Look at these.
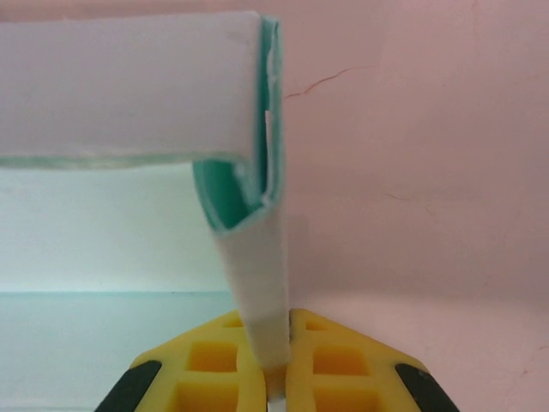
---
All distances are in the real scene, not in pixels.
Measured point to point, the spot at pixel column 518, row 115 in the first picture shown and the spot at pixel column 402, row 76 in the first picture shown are 2 inches apart.
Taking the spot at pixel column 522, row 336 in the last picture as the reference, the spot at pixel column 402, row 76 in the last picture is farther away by 1 inch.
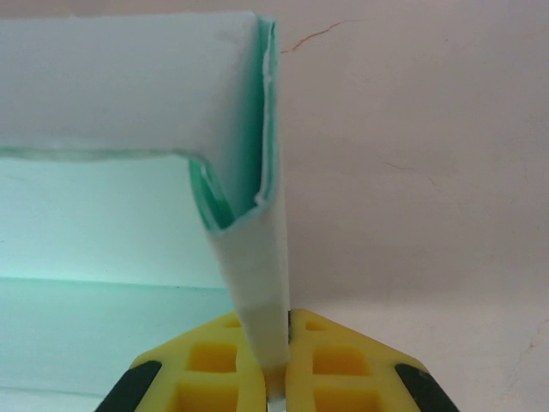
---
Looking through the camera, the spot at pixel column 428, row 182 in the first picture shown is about 6 inches away.
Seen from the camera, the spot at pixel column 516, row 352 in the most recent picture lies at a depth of 5 inches.
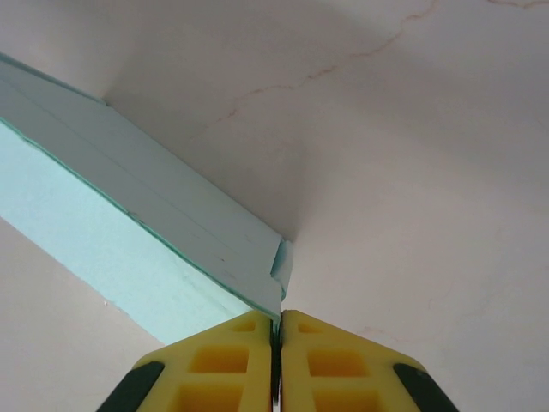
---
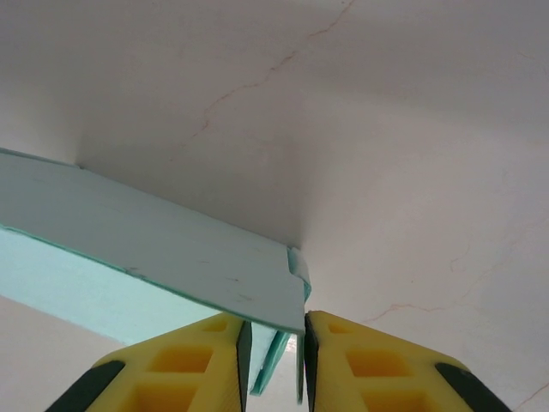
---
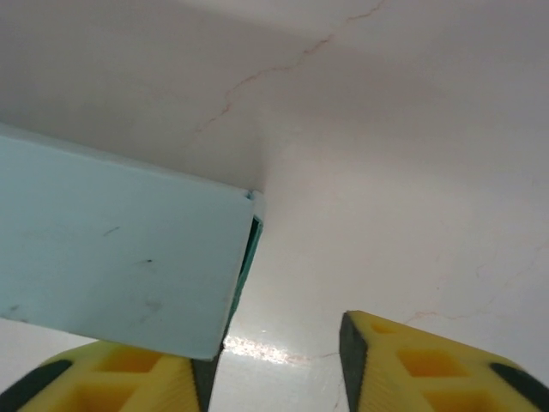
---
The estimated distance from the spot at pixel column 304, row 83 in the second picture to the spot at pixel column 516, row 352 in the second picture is 5 inches.
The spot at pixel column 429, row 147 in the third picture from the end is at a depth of 8 inches.
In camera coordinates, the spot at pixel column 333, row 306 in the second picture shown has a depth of 5 inches.
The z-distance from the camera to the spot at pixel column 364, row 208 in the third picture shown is 8 inches.
